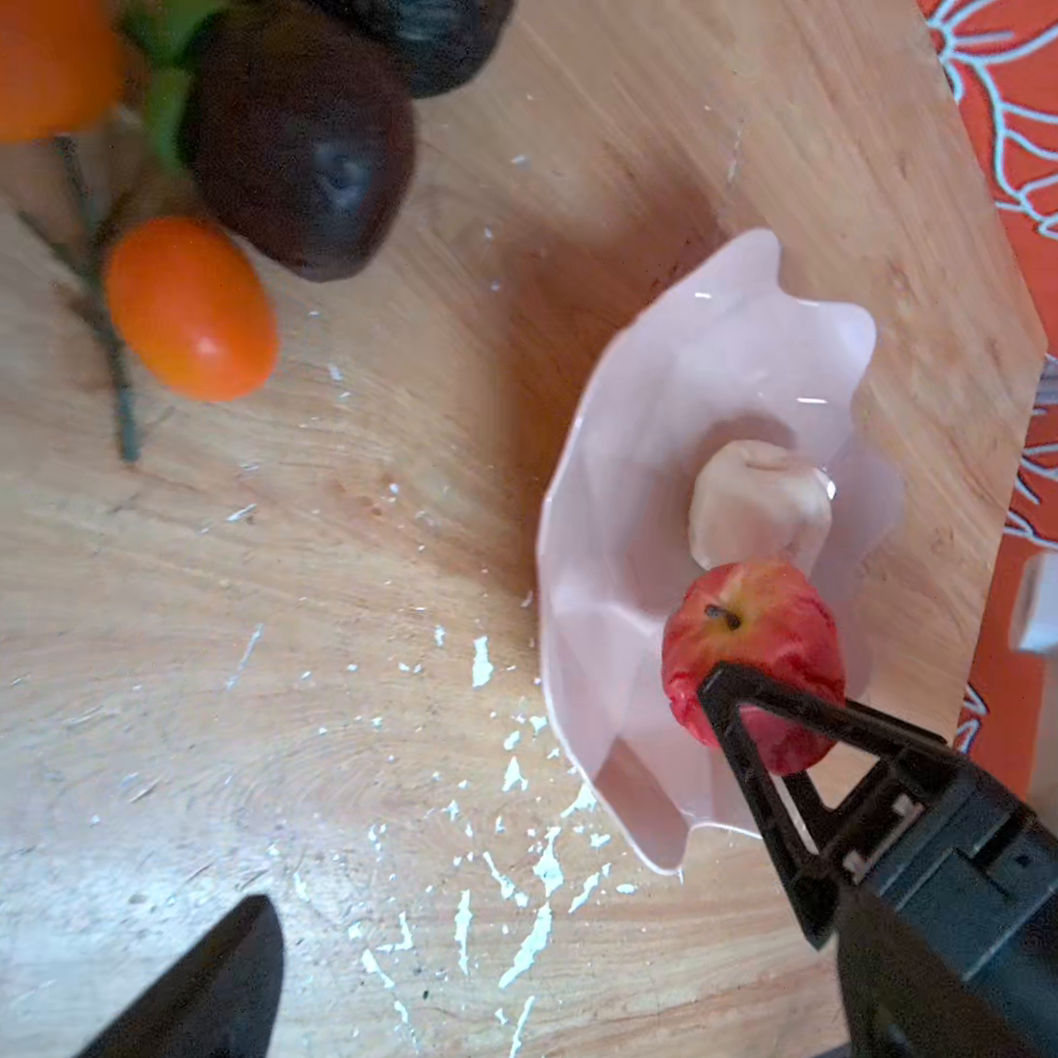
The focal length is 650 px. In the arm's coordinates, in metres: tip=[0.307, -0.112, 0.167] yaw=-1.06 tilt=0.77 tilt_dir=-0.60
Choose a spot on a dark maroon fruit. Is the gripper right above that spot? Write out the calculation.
Dark maroon fruit: pixel (301, 141)
Spot straight below the gripper: (233, 667)
Error right in the image ≈ 0.007 m
Error up in the image ≈ 0.131 m
Image right, in the arm's axes = (cos(yaw), sin(yaw)) = (cos(-1.06), sin(-1.06)) = (0.489, -0.872)
Image up, in the arm's axes = (-sin(yaw), cos(yaw)) = (0.872, 0.489)
Move = error right × image right + error up × image up = 0.007 × (0.489, -0.872) + 0.131 × (0.872, 0.489) = (0.118, 0.058) m
New position = tip + move = (0.307, -0.112) + (0.118, 0.058) = (0.425, -0.054) m
Length of the move = √(0.118² + 0.058²) = 0.131 m
Lined up (within 0.02 m)? 0.131 ≥ 0.02, so no
